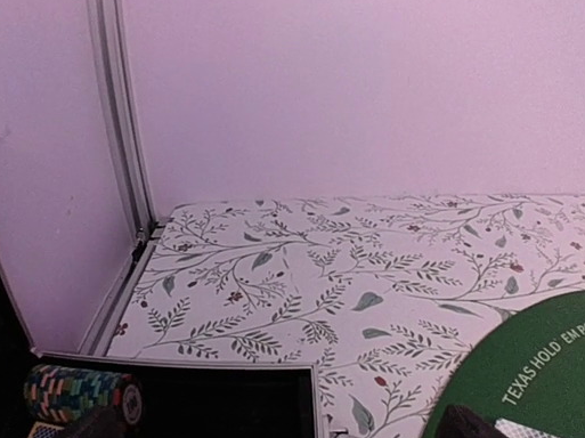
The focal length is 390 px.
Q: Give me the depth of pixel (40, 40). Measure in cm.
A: It's about 27.8 cm away.
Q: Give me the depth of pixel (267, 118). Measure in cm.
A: It's about 45.9 cm away.
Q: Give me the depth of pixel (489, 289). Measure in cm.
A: It's about 33.3 cm away.
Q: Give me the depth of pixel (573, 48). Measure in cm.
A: It's about 40.8 cm away.
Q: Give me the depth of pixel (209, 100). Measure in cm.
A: It's about 44.5 cm away.
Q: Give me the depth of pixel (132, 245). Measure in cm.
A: It's about 47.3 cm away.
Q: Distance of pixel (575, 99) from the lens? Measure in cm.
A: The depth is 44.2 cm.
